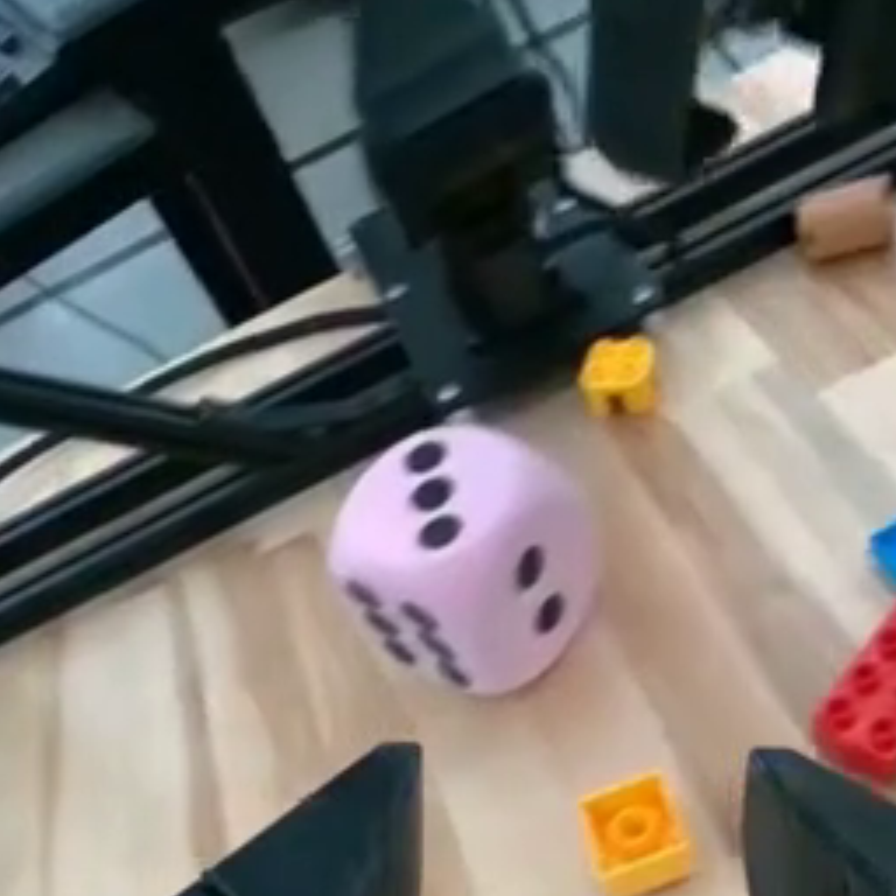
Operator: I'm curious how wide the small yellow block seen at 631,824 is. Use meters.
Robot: 0.032 m wide.
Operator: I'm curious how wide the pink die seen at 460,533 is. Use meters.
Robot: 0.104 m wide.
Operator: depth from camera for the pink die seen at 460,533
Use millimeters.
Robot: I'd say 415 mm.
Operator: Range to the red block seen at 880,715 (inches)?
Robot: Its depth is about 14.8 in.
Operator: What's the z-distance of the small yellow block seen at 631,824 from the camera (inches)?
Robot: Its depth is about 15.2 in.
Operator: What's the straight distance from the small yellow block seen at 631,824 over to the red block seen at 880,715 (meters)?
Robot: That's roughly 0.090 m.
